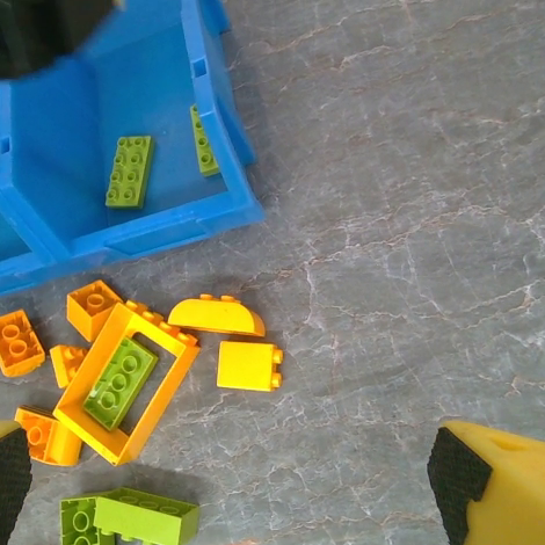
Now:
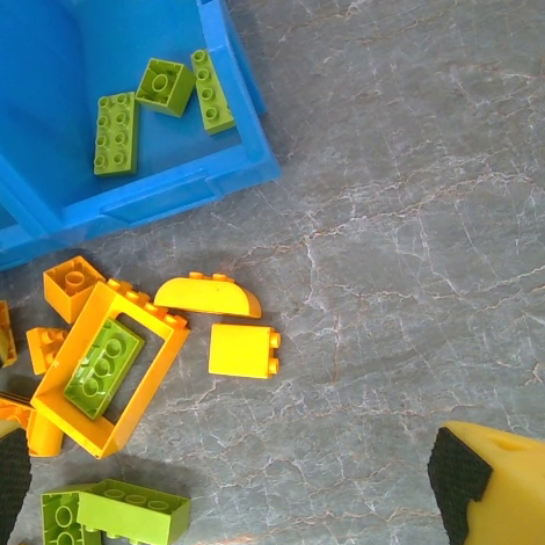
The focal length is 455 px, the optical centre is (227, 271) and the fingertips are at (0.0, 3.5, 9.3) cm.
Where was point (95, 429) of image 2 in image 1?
[112, 439]
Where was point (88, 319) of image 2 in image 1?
[107, 337]
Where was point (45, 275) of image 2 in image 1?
[69, 297]
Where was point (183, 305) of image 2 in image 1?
[194, 324]
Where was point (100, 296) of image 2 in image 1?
[118, 316]
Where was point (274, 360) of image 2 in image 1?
[277, 375]
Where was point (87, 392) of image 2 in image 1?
[105, 405]
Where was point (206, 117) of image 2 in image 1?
[202, 162]
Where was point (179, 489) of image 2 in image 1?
[188, 497]
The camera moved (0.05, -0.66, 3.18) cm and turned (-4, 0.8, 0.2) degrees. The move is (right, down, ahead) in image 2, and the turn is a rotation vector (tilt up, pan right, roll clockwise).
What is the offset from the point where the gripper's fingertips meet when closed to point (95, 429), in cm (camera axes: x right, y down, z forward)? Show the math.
Match in image 1: (112, 439)
Lens distortion: small
Without the rotation = (112, 439) rotated by (4, -0.8, -0.2) degrees = (108, 405)
Shift in y = 405 - 429 = -24 px
Pixels from centre = 405 - 271 = 134 px
Depth = (focal length · move down - pixels from centre · move ahead) / shift = (455 · (-0.66) - 134 · 3.18) / (-24) = (-300.3 - 426.12) / (-24) = -726.42 / (-24) = 30.3 cm
Right of the camera = (x - centre x) · depth / focal length = (95 - 227) · 30.3 / 455 = -8.8 cm
Down from the camera = (y - centre y) · depth / focal length = (429 - 271) · 30.3 / 455 = 10.5 cm
Offset = (right, down, depth) - fingertips = (-8.8, 10.5, 30.3) - (0.0, 3.5, 9.3) = (-8.8, 7.0, 21.0) cm
If I closed now, would that point be between the fingertips? no
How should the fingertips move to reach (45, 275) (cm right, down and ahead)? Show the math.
Match in image 1: (69, 297)
Lens distortion: small
Without the rotation = (69, 297) rotated by (4, -0.8, -0.2) degrees = (62, 266)
Shift in x = 62 - 45 = 17 px
Pixels from centre = 62 - 227 = -165 px
Depth = (focal length · move right - pixels from centre · move ahead) / shift = (455 · 0.05 - (-165) · 3.18) / 17 = (22.75 - (-524.7)) / 17 = 547.45 / 17 = 32.2 cm
Right of the camera = (x - centre x) · depth / focal length = (45 - 227) · 32.2 / 455 = -12.9 cm
Down from the camera = (y - centre y) · depth / focal length = (275 - 271) · 32.2 / 455 = 0.3 cm
Offset = (right, down, depth) - fingertips = (-12.9, 0.3, 32.2) - (0.0, 3.5, 9.3) = (-12.9, -3.2, 22.9) cm
If I closed now, would that point be between the fingertips? no
